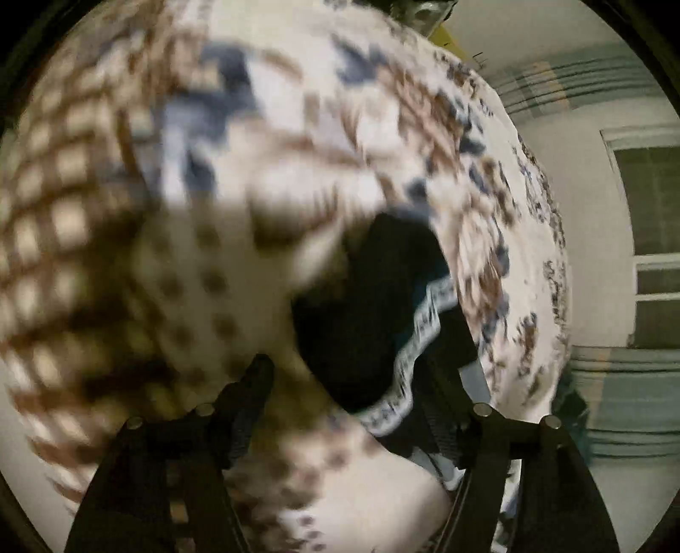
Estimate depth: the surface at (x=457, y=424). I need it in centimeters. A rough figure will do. 7 cm
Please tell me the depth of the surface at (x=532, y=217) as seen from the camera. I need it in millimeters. 391 mm
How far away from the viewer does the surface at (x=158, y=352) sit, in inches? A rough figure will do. 3 in
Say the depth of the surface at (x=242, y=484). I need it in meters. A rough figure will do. 0.09 m
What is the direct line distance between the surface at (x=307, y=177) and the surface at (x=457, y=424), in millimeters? 122 mm
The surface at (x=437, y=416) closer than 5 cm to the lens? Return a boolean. False
